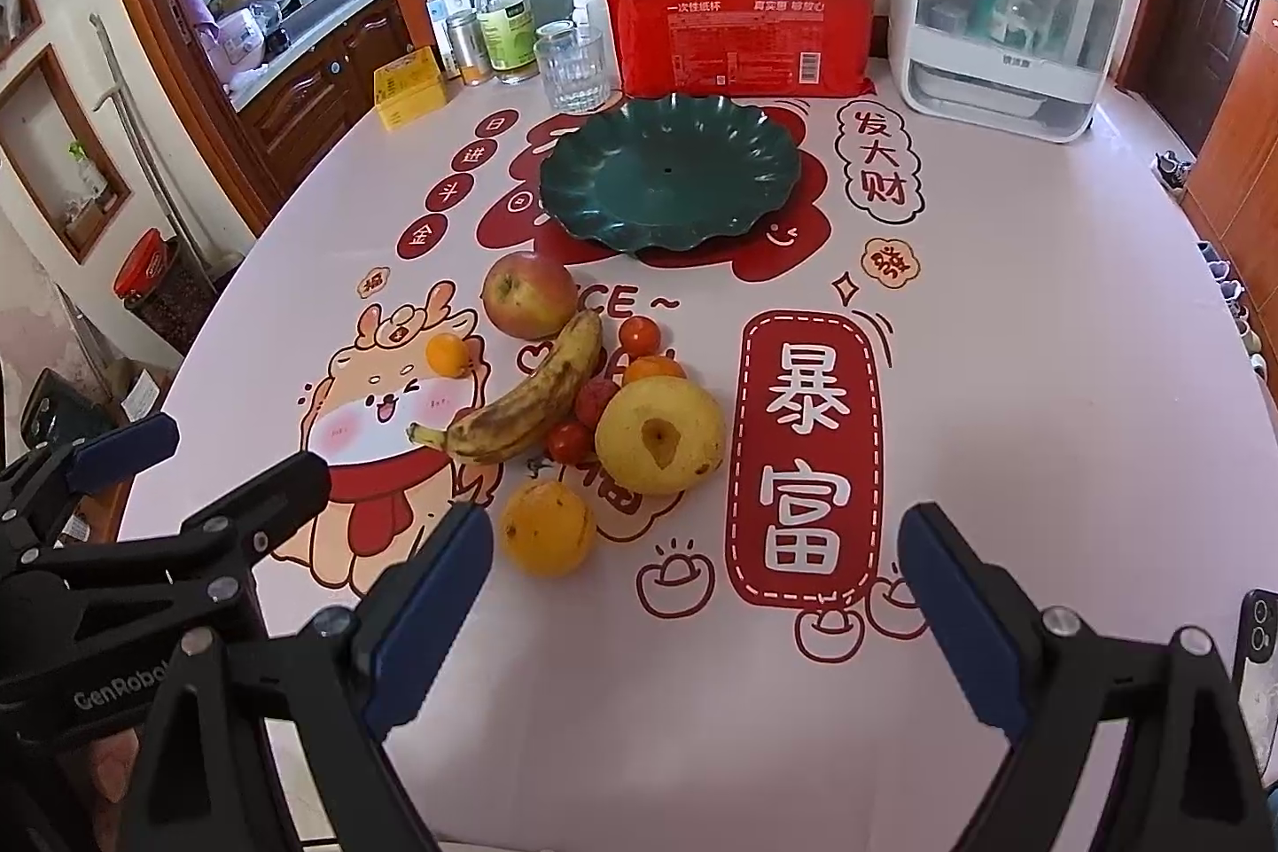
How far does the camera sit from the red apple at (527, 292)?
Around 352mm.
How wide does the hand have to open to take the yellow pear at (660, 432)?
I'd put it at 70mm.
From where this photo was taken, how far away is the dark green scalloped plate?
Close to 485mm.
